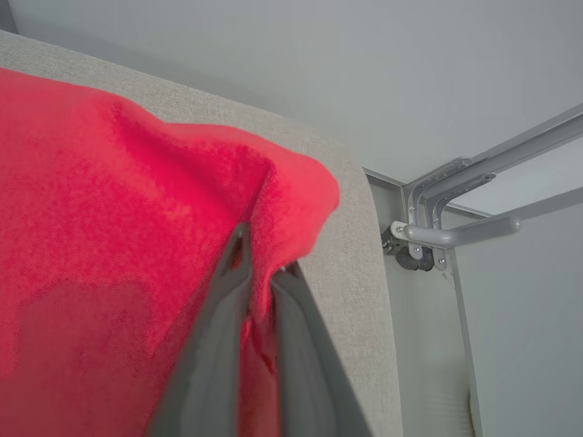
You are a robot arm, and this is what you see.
<question>Does the spot at (144, 83) appear closer to the camera than the spot at (468, 57) in this picture? True or false?</question>
<answer>true</answer>
<question>Does the spot at (104, 81) appear closer to the camera than the spot at (447, 54) in this picture? True or false?</question>
<answer>true</answer>
<question>Does the spot at (329, 294) appear closer to the camera than the spot at (255, 115) in this picture? True or false?</question>
<answer>true</answer>
<question>What is the depth value of the spot at (359, 354), in cm?</question>
<answer>26.1</answer>
